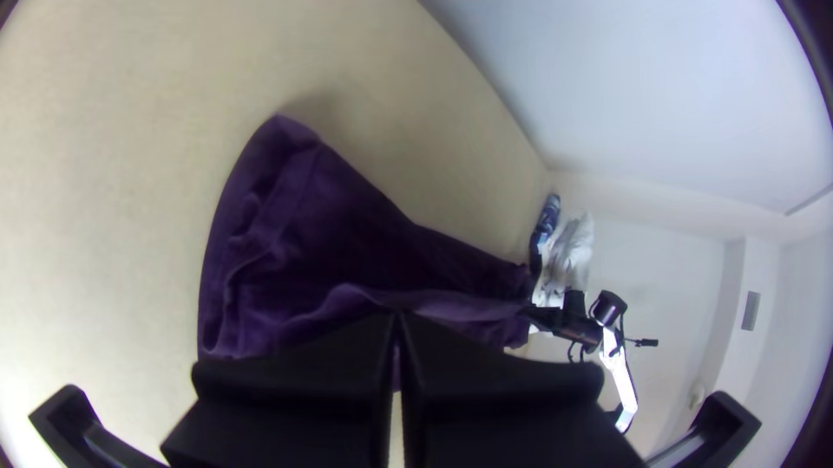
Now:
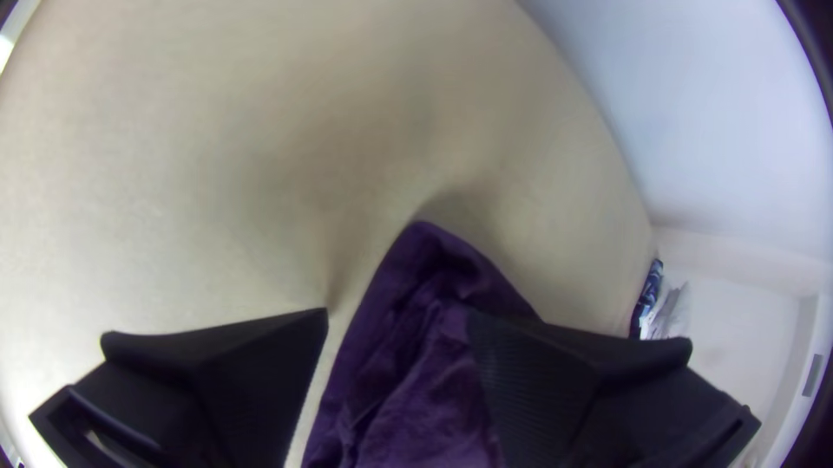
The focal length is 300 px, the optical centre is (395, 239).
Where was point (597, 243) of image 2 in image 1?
[463, 156]
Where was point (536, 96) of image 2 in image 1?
[383, 29]
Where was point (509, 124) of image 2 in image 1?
[352, 47]
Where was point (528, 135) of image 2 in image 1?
[371, 56]
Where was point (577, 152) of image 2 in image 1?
[429, 74]
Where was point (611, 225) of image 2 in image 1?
[480, 144]
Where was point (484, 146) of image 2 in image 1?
[327, 61]
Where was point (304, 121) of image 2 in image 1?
[196, 46]
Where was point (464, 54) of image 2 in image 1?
[315, 0]
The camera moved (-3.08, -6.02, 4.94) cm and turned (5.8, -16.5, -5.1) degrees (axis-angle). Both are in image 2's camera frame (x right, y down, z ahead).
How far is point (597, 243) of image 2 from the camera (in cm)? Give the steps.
In image 1: (463, 156)
Lens distortion: too large to triangulate
Depth by eye ≈ 27.1 cm
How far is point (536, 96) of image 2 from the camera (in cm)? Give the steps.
In image 1: (383, 29)
Lens distortion: too large to triangulate
Depth by eye ≈ 17.9 cm
